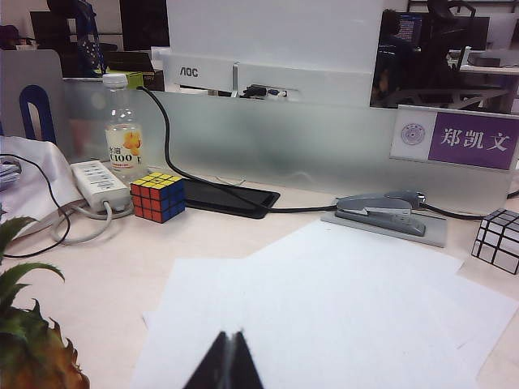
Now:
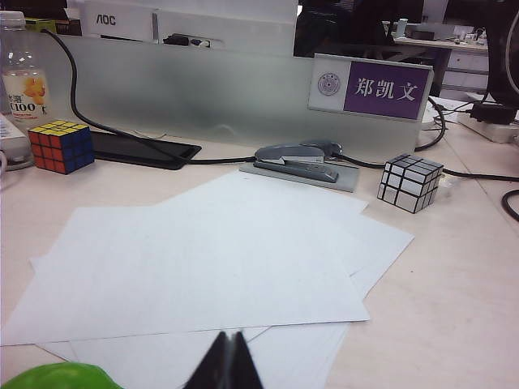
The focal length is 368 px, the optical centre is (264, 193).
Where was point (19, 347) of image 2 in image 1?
out of view
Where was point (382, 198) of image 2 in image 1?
[477, 256]
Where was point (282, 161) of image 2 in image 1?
[365, 212]
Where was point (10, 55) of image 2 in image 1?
[113, 112]
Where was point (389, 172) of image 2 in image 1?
[486, 229]
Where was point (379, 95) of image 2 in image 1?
[467, 145]
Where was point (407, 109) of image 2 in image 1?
[498, 159]
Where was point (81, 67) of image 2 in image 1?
[171, 120]
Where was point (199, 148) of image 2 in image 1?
[278, 195]
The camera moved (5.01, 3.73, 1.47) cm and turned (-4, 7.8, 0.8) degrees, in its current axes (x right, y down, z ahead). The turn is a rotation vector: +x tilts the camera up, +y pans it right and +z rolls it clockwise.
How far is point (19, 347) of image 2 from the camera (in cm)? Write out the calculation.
In image 1: out of view, so can't triangulate
Estimated depth ~ 27.5 cm
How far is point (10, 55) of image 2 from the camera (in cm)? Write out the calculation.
In image 1: (113, 112)
Lens distortion: small
With the camera's turn undone = (113, 112) rotated by (4, -7.8, -0.8) degrees = (46, 80)
Shift in x = 46 - 10 = 36 px
Pixels from centre = 46 - 264 = -218 px
Depth = (focal length * move right - pixels from centre * move ahead) / shift = (368 * 5.01 - (-218) * 1.47) / 36 = (1843.68 - (-320.46)) / 36 = 2164.14 / 36 = 60.1 cm
